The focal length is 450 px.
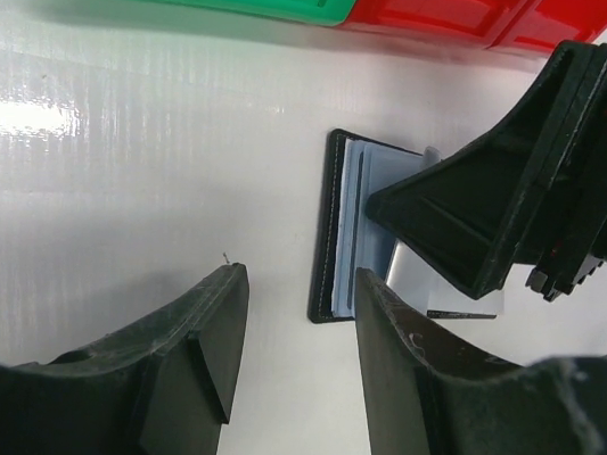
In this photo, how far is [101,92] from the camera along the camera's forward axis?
0.566 feet

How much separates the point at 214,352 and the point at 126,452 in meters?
0.039

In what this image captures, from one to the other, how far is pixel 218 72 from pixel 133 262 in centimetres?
9.1

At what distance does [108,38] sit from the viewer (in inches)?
6.79

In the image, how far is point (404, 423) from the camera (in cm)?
6.4

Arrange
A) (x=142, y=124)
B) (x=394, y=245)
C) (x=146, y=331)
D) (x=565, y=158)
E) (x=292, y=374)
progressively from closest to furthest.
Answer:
1. (x=146, y=331)
2. (x=565, y=158)
3. (x=142, y=124)
4. (x=292, y=374)
5. (x=394, y=245)

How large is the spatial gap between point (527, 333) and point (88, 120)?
37.5 cm

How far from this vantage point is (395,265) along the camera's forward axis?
0.264 metres

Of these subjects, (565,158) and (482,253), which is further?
(482,253)

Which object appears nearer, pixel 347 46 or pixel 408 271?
pixel 347 46

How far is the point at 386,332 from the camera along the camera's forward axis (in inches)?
3.46

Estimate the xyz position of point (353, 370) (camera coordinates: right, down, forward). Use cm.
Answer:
(2.9, 8.4, 26.1)

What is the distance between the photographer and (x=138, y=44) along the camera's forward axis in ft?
0.588

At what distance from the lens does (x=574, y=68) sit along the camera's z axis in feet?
0.477

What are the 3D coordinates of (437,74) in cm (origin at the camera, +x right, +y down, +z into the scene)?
(8.8, -10.0, 28.8)

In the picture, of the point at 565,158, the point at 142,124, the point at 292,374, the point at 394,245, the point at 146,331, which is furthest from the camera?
the point at 394,245

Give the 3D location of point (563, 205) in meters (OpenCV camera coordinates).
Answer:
(0.102, -0.009, 0.172)

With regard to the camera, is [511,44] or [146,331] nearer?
[146,331]

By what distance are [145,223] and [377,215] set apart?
116 millimetres

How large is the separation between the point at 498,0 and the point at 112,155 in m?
0.225

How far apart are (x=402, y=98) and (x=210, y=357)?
21.9 cm

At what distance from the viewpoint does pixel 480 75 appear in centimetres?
31.5

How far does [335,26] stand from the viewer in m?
0.203
